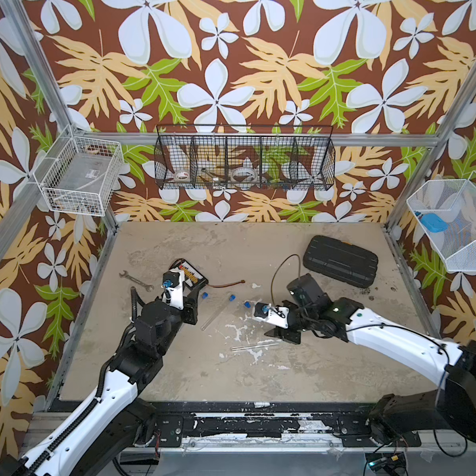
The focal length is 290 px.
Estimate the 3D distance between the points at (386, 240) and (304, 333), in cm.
58.6
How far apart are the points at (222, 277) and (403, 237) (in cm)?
75.7
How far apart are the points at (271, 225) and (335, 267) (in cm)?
34.4
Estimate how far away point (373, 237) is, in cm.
121.7
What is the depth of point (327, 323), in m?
0.596
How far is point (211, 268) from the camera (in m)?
1.090
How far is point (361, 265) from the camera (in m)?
1.024
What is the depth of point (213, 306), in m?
0.991
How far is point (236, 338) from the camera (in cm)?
91.5
